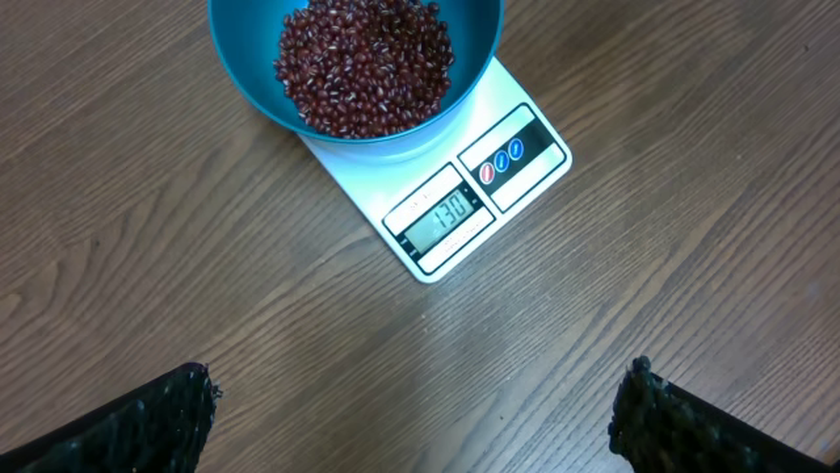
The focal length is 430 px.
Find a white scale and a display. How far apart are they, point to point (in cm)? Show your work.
White scale: at (441, 183), depth ≈ 31.4 cm
Display: at (450, 212), depth ≈ 31.6 cm
Offset across the image ≈ 2.2 cm
Depth offset = 31.6 − 31.4 = 0.2 cm
Straight-line distance = √(offset across the image² + depth offset²) = √(2.2² + 0.2²) = 2.2 cm
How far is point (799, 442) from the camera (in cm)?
32.9
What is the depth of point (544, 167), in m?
0.323
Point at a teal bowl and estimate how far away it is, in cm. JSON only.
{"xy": [246, 20], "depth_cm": 26.1}
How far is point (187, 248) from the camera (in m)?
0.325
